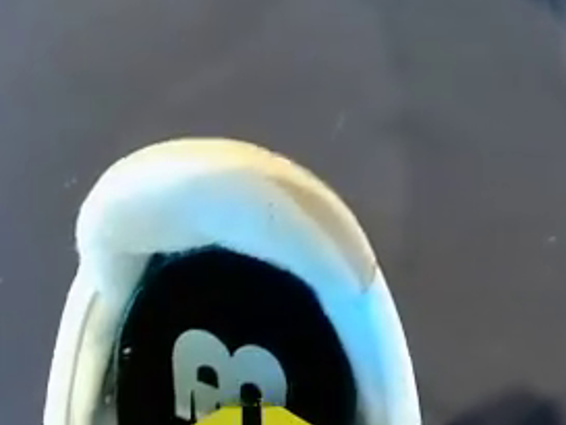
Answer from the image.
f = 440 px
point (564, 349) camera distance	165 mm.
foreground pick, point (496, 50) vs point (135, 309)	Point (135, 309).
point (177, 316) or point (287, 52) farther away	Point (287, 52).
